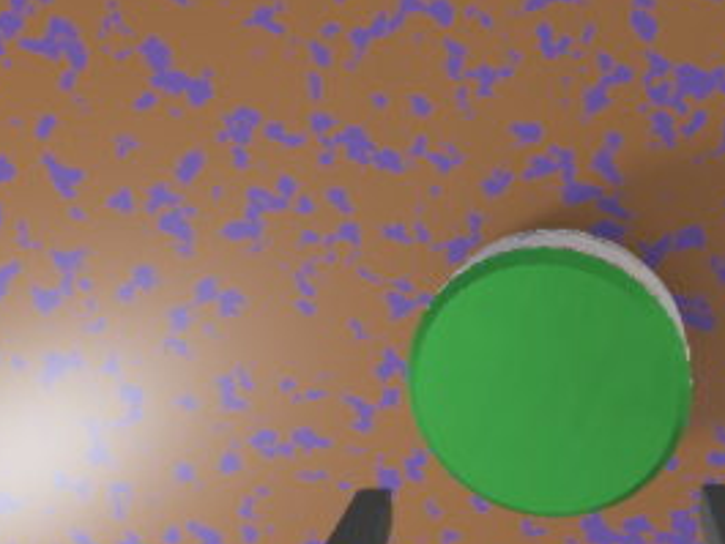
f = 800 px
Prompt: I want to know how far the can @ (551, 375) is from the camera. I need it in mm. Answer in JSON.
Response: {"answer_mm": 226}

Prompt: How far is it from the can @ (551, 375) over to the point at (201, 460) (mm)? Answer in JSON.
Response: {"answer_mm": 148}

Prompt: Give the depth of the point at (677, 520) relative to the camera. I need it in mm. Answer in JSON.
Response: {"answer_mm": 261}

